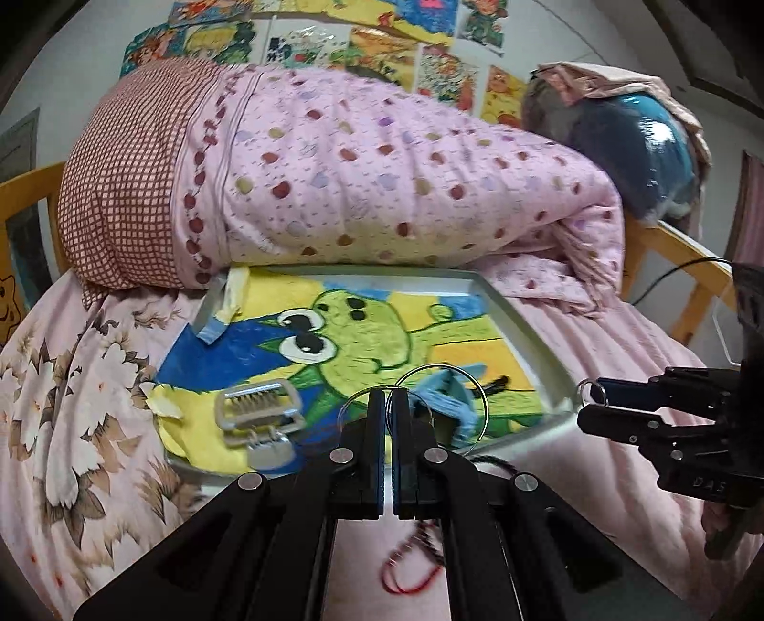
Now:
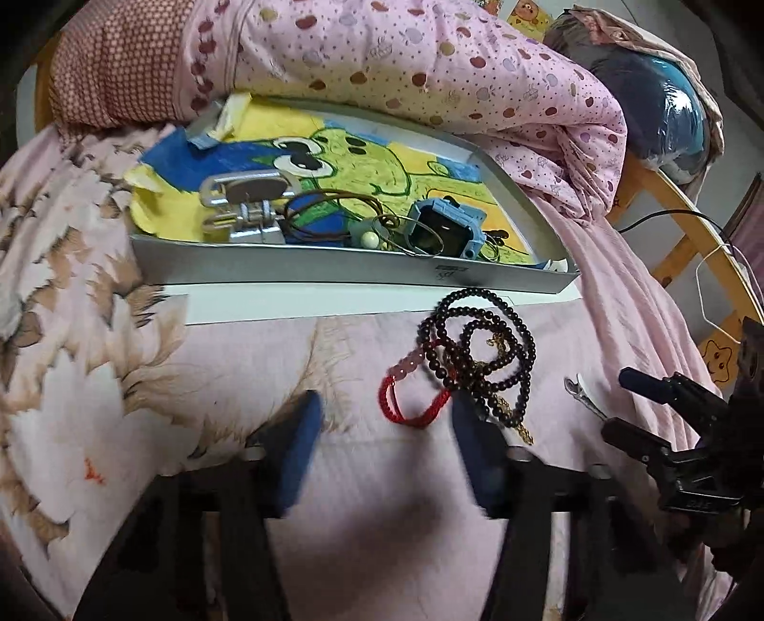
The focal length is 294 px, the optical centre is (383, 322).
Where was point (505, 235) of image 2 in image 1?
[507, 381]
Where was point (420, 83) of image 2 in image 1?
[405, 233]
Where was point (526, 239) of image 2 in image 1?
[533, 370]
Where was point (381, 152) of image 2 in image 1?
[381, 310]
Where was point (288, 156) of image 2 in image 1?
[292, 338]
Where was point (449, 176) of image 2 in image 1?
[451, 318]
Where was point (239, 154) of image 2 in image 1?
[247, 338]
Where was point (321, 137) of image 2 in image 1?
[322, 305]
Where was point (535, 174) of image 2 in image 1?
[538, 281]
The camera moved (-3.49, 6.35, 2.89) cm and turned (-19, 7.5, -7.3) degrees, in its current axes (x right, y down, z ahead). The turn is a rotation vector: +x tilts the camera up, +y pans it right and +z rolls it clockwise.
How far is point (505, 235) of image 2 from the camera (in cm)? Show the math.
Match in image 1: (507, 381)
Lens distortion: too large to triangulate
Depth by eye: about 25.6 cm
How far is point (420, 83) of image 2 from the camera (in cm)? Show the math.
Match in image 1: (405, 233)
Lens distortion: too large to triangulate
Depth by eye: about 23.7 cm
